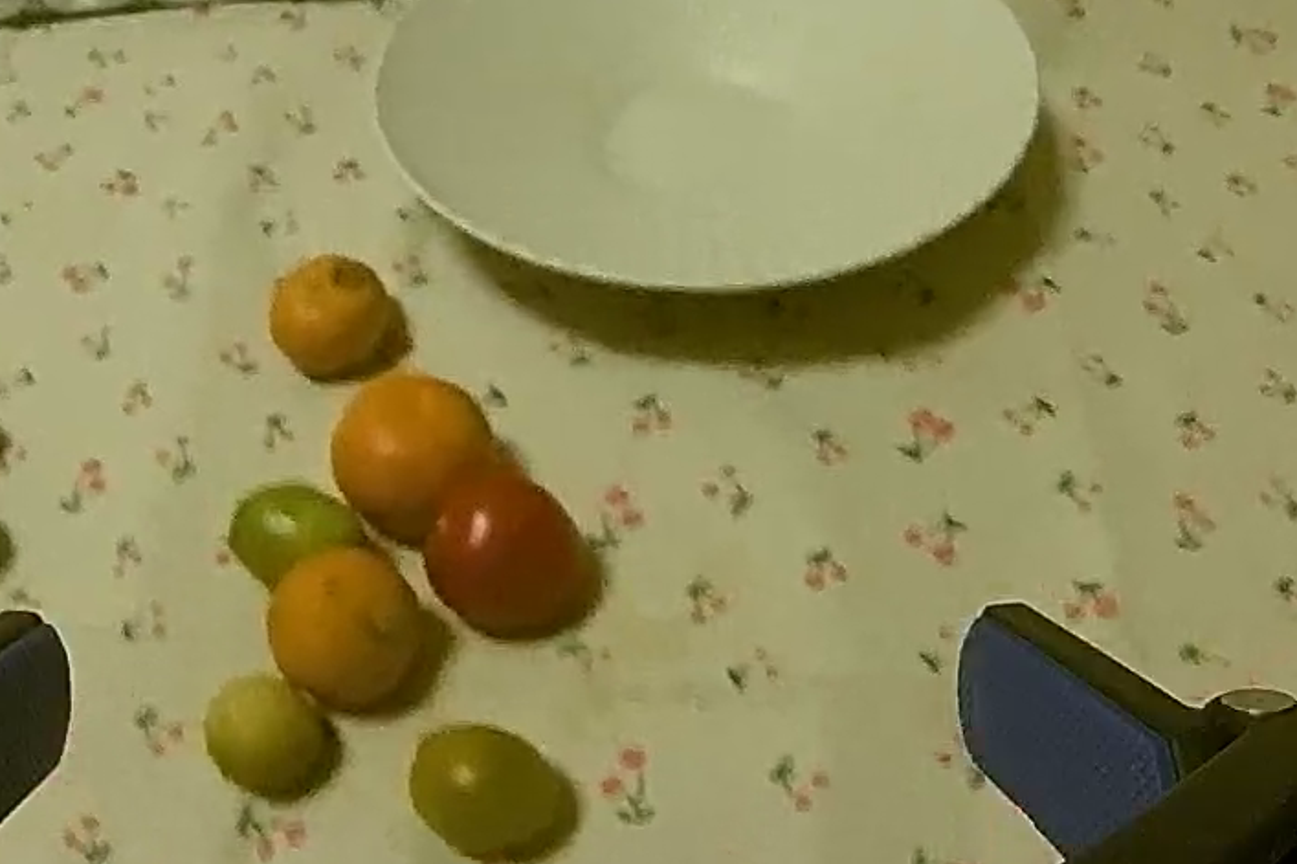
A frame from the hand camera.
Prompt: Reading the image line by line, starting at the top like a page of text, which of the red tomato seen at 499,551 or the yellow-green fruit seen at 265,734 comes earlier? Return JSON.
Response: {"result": "the red tomato"}

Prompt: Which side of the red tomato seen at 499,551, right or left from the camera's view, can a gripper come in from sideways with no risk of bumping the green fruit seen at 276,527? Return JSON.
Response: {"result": "right"}

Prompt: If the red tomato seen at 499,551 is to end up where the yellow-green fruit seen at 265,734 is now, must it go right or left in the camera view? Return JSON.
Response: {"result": "left"}

